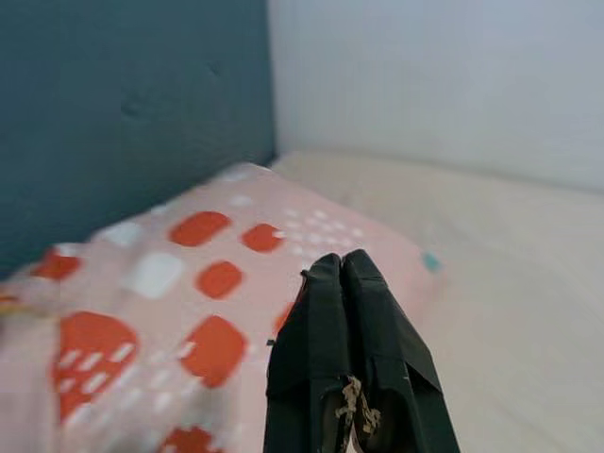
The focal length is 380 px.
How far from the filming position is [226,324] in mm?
340

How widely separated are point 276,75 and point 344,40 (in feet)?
0.56

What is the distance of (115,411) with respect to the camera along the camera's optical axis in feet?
0.88

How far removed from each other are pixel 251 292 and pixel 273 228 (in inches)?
3.55

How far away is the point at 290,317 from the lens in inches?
3.06

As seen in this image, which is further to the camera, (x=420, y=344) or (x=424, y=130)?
(x=424, y=130)

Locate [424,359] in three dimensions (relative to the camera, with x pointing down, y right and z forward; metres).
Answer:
(0.026, 0.023, 0.072)

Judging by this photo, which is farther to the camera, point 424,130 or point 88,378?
point 424,130

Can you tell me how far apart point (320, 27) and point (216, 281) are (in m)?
0.63

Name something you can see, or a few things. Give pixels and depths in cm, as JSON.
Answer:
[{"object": "pillow", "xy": [190, 321], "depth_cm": 33.1}]

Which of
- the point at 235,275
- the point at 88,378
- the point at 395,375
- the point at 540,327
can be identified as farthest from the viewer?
the point at 540,327

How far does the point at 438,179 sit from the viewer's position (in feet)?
2.67

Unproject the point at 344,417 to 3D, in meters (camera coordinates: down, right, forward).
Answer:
(0.033, 0.007, 0.063)

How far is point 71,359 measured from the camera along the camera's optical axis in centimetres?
26.9

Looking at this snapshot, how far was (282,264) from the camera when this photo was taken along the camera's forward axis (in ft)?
1.31

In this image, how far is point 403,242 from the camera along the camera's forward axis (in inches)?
19.74

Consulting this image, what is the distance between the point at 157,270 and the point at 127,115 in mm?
227

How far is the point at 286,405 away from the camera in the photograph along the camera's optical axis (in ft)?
0.21
